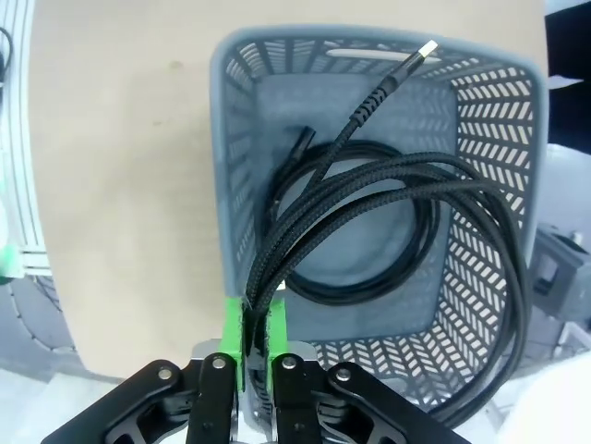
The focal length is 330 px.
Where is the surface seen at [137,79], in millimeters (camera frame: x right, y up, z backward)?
(-152, 144, -274)

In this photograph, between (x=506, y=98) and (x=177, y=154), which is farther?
(x=177, y=154)

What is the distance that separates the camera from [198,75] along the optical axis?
0.278 meters

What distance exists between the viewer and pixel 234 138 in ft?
0.680

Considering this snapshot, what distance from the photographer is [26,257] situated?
47.4 cm

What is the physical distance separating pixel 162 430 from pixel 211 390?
0.027m

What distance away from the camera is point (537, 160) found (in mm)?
192

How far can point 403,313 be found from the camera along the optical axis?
0.361 meters

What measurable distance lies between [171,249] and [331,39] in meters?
0.253

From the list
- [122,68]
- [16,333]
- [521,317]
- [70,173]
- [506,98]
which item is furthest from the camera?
[16,333]

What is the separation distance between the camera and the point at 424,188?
13.2cm

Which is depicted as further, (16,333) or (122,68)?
(16,333)

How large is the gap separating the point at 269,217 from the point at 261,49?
15.5cm

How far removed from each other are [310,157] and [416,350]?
23.7cm

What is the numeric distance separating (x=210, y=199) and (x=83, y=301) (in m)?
0.212

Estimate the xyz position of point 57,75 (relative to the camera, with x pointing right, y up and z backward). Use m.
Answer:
(-0.252, 0.163, -0.264)

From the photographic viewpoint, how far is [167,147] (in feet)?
0.976

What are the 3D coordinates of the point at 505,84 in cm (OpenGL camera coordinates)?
(16.4, 11.3, -20.9)

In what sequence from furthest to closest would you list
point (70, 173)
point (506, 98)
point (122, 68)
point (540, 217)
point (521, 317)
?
point (540, 217) → point (70, 173) → point (122, 68) → point (506, 98) → point (521, 317)

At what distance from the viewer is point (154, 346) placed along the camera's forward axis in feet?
1.207

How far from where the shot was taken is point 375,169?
0.130 m

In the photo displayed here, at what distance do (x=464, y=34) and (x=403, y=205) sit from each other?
19.3cm

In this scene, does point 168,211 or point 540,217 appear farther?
point 540,217
